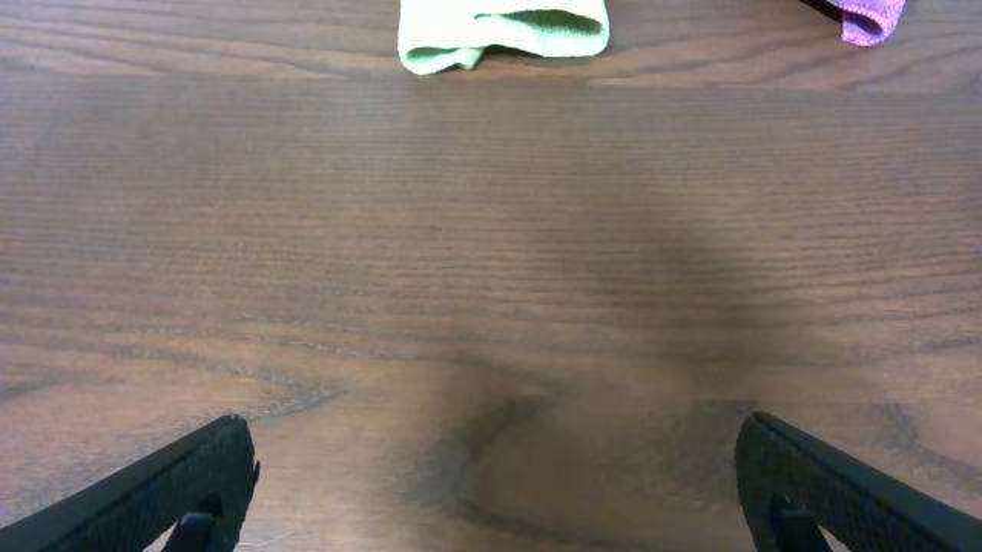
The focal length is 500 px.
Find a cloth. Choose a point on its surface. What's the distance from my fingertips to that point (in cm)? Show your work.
Where the fingertips would meet: pixel (485, 456), depth: about 9.5 cm
Cloth: pixel (448, 28), depth: about 27.6 cm
Ahead = object depth - fingertip depth = 27.6 - 9.5 = 18.1 cm
Right of the fingertips: about -2.1 cm
Down from the fingertips: about -17.1 cm
Distance = sqrt(ahead^2 + right^2 + down^2) = sqrt(18.1^2 + (-2.1)^2 + (-17.1)^2) = 25.0 cm
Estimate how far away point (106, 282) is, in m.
0.21
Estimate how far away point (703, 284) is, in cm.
21.7
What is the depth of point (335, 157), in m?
0.25
